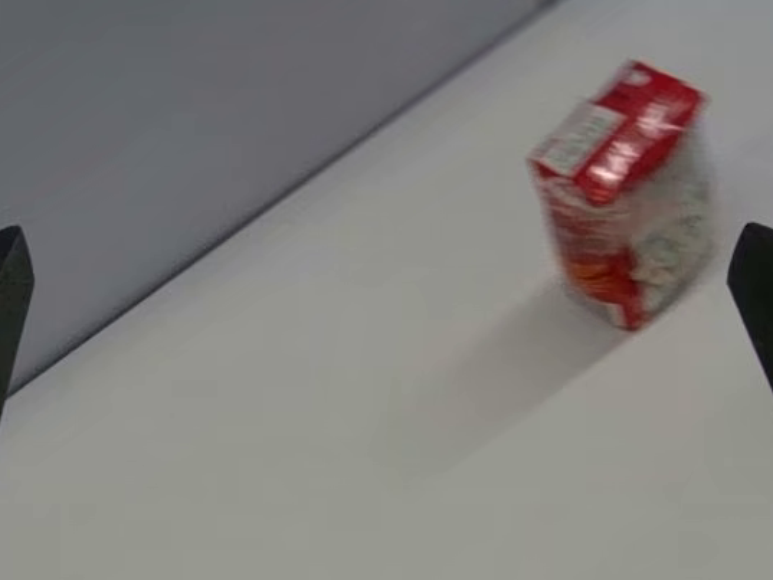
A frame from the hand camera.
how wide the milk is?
0.064 m
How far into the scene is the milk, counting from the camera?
0.278 m
